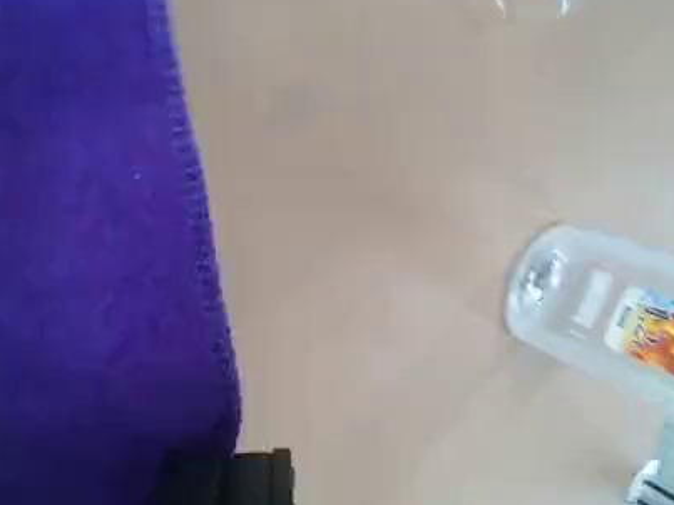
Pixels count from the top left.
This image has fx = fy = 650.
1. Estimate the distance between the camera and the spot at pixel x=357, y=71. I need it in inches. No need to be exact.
11 in.
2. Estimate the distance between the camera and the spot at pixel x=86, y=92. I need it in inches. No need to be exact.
7 in.
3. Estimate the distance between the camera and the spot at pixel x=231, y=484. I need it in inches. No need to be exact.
5 in.
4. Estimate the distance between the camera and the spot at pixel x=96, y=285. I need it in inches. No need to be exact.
7 in.
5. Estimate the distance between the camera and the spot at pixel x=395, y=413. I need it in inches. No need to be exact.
16 in.
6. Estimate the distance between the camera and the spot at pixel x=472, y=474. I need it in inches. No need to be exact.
21 in.
